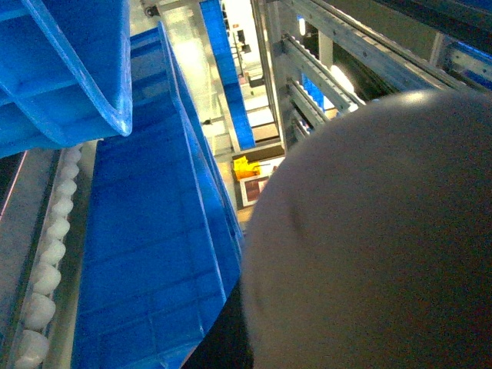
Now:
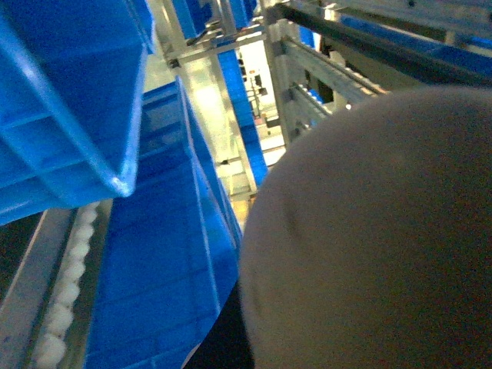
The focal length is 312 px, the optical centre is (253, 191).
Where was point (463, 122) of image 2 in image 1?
on the gripper
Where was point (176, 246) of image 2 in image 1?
[168, 202]
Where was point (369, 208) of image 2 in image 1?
on the gripper
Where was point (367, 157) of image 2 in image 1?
on the gripper
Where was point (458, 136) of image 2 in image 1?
on the gripper
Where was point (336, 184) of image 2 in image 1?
on the gripper
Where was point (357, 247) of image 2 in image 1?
on the gripper
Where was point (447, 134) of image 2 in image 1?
on the gripper
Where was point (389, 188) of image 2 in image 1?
on the gripper
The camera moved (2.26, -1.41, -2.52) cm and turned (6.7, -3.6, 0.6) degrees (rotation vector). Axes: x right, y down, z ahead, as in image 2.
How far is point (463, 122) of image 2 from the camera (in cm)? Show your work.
Same point in image 1: it moves with the camera, so can't triangulate
Depth by eye ≈ 6.2 cm
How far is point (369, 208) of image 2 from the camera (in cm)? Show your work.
Same point in image 1: it moves with the camera, so can't triangulate
Depth by eye ≈ 6.2 cm
